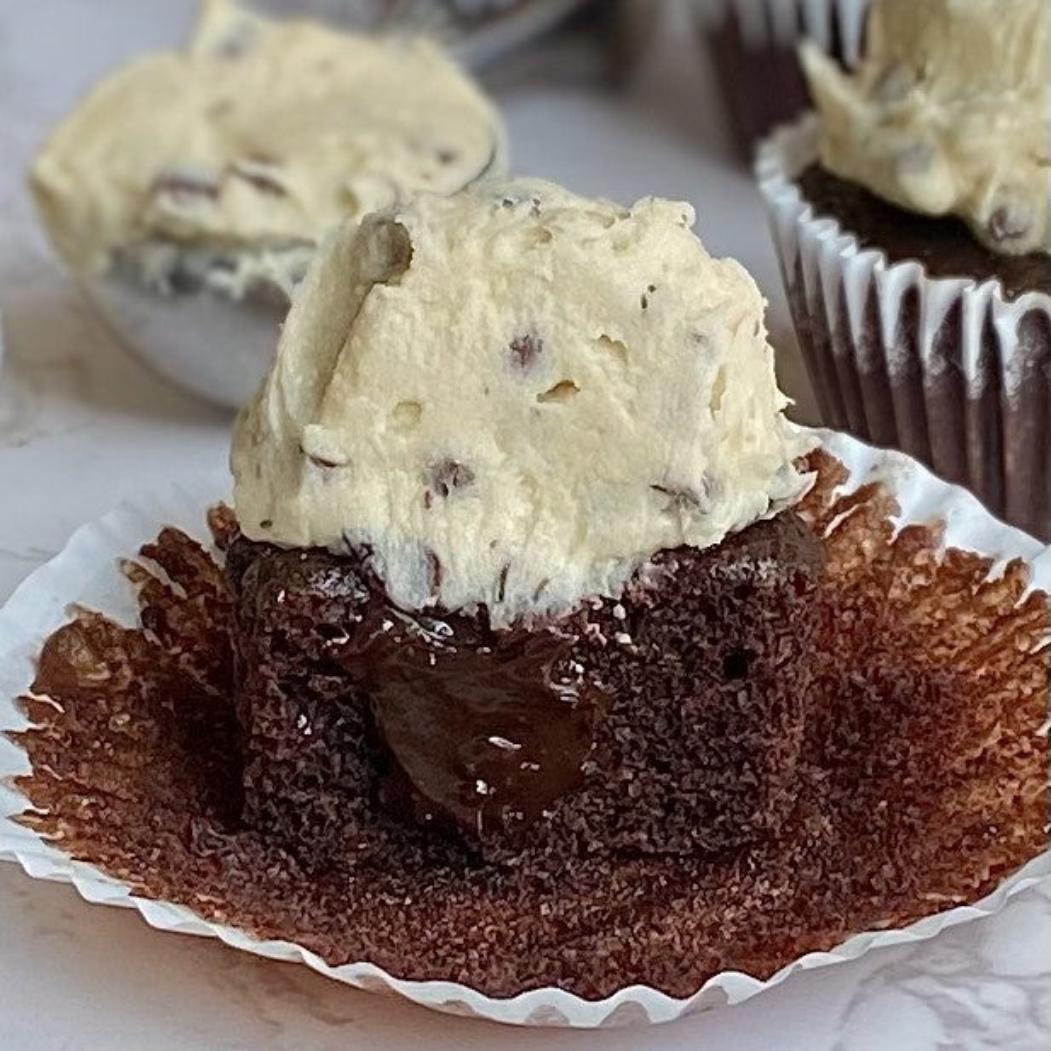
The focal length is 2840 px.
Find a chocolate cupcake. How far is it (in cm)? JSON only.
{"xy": [520, 539], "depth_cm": 27.4}
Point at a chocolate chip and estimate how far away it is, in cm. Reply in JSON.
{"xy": [186, 186], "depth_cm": 37.2}
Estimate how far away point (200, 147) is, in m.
0.383
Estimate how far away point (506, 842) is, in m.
0.282
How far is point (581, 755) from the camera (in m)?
0.281
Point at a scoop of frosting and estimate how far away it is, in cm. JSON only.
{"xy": [515, 401], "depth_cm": 27.2}
